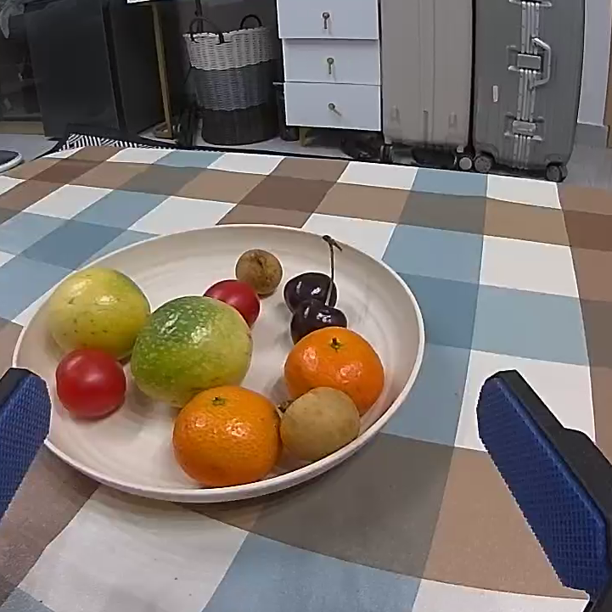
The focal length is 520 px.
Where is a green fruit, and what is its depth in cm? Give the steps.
Position in the image: (194, 342)
Edge pixels: (132, 370), (246, 326)
Apparent size = sqrt((246 - 132)^2 + (370 - 326)^2) = 122 px
True size ≈ 5.9 cm
Distance from the camera = focal length * true size / apparent size = 520 * 5.9 / 122 = 25.1 cm
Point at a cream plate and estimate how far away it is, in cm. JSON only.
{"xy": [123, 450], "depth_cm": 23.3}
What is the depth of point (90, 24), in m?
2.17
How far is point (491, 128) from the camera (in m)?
1.74
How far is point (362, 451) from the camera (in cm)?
22.7
